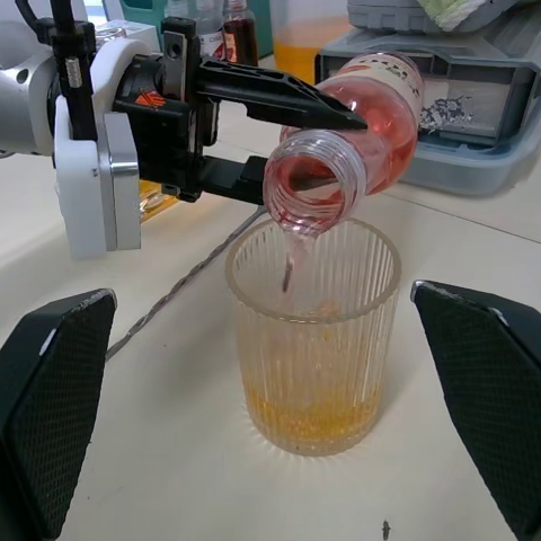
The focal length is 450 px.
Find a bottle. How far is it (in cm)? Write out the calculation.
Pixel: (240, 33)
Endpoints: (225, 34), (255, 32)
Apparent size = √((255 - 225)² + (34 - 32)²) = 30 px
True size ≈ 3.8 cm
Depth = focal length × true size / apparent size = 450 × 3.8 / 30 = 57.0 cm
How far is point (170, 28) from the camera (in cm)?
17.4
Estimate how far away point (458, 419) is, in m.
0.086
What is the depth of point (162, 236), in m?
0.354
